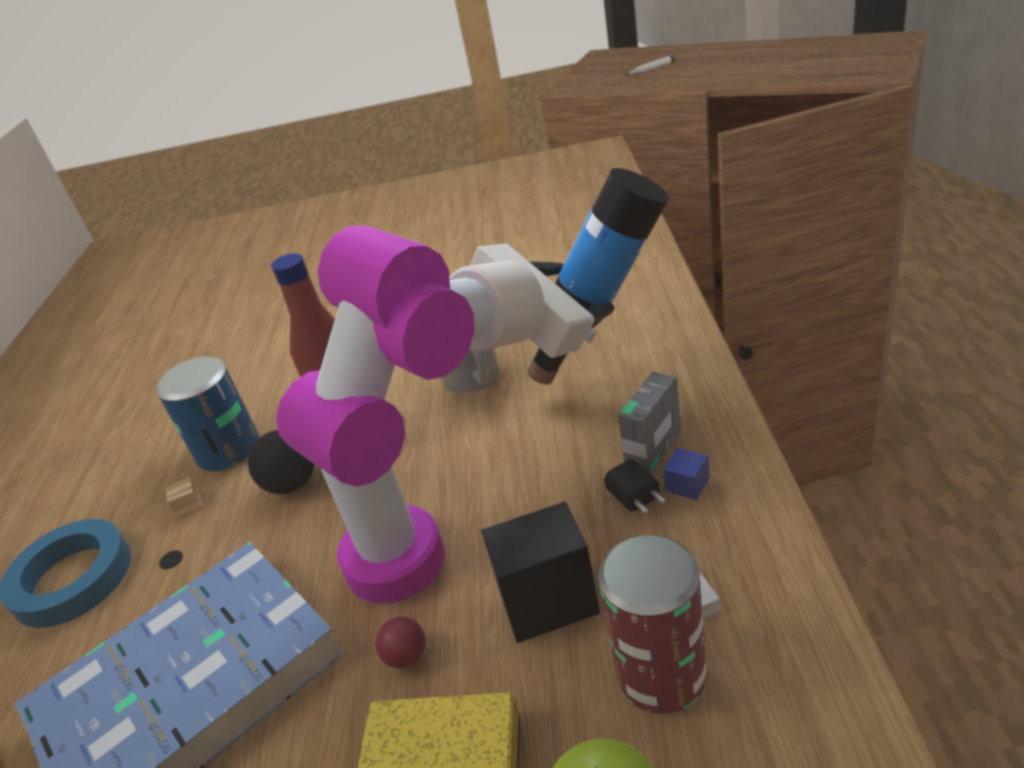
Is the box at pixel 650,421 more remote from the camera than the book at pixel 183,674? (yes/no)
yes
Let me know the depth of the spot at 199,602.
That's 701 millimeters.
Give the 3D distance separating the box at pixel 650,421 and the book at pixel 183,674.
Estimated: 445 millimeters.
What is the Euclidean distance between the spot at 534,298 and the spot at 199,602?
My estimate is 390 millimeters.
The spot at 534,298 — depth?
It's roughly 689 millimeters from the lens.
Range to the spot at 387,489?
I'd say 663 millimeters.
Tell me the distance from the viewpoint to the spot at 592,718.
About 587 millimeters from the camera.
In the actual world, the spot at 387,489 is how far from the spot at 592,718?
Roughly 236 millimeters.
